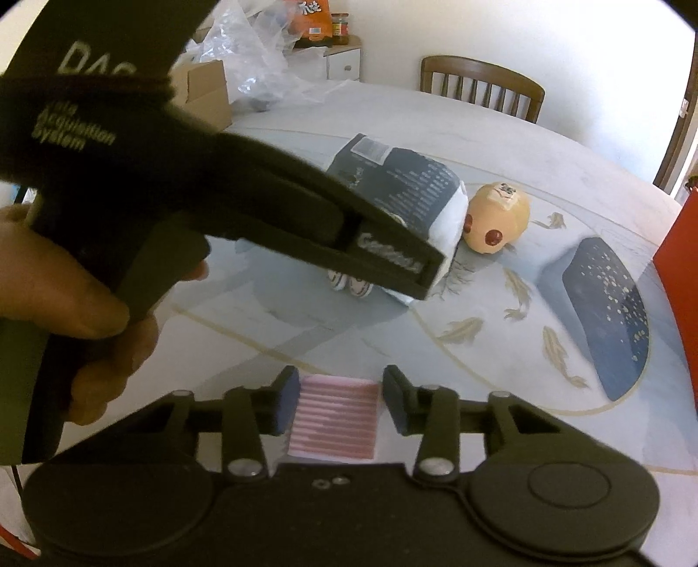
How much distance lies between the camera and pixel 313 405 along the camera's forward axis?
13.2 cm

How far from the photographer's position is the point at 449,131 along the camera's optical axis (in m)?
0.398

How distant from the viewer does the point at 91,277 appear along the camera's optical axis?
0.063 metres

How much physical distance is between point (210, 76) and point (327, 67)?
2.214 feet

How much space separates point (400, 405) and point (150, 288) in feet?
0.290

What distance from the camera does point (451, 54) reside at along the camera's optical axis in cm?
88.5

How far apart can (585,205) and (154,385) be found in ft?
1.494

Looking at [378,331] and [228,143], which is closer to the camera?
[228,143]

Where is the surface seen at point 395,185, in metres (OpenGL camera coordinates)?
(0.034, 0.071, -0.194)

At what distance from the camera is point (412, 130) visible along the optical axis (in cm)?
39.4

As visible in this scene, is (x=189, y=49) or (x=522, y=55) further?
(x=522, y=55)

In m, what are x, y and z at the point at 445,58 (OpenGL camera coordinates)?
(0.365, 0.840, -0.866)

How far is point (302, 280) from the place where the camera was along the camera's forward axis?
0.218m

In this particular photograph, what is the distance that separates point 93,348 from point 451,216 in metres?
0.187

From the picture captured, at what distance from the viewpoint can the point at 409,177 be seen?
0.188 meters

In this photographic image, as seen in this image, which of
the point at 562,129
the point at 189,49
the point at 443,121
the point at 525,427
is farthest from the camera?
the point at 562,129

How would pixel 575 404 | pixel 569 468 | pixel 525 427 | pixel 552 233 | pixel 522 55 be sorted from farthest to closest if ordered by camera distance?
pixel 522 55
pixel 552 233
pixel 575 404
pixel 525 427
pixel 569 468

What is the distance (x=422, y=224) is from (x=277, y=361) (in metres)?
0.116

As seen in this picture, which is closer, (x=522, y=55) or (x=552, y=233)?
(x=552, y=233)

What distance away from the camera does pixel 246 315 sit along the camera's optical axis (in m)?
0.200

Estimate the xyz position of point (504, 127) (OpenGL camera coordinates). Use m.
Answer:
(0.272, 0.286, -0.438)

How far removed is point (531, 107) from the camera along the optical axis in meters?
0.847

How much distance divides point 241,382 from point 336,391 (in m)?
0.064
